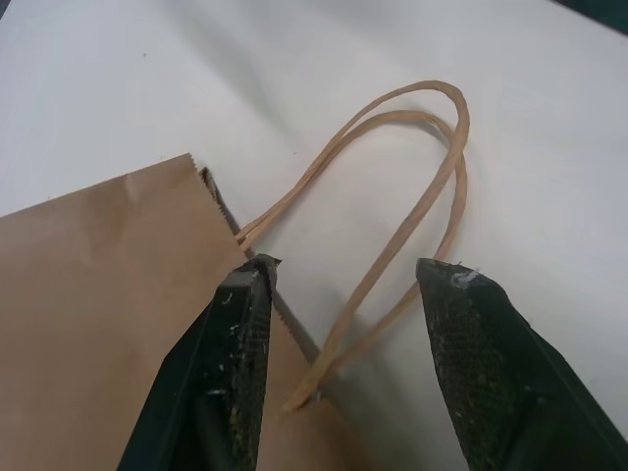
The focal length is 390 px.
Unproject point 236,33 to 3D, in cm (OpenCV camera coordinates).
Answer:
(-4.5, -11.8, 22.4)

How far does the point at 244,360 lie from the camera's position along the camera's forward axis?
69 mm

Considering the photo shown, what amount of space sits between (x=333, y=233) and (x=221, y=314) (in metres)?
0.091

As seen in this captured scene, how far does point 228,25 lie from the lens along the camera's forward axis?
9.02 inches

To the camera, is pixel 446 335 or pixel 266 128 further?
pixel 266 128

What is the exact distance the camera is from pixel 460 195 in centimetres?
13.4

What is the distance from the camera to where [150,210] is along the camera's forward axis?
16.6 cm

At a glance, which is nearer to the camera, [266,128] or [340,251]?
[340,251]

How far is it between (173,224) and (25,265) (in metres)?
0.057

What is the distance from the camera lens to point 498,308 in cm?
7.1

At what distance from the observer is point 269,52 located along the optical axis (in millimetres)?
206

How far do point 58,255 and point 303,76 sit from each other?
0.134 metres

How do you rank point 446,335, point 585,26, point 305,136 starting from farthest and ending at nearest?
1. point 305,136
2. point 585,26
3. point 446,335

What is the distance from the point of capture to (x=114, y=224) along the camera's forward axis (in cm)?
16.1

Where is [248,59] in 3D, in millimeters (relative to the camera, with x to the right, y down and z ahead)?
(-36, -98, 214)

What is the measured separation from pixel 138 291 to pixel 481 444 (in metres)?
0.132

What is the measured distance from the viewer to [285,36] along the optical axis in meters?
0.202

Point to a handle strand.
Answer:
(392, 255)
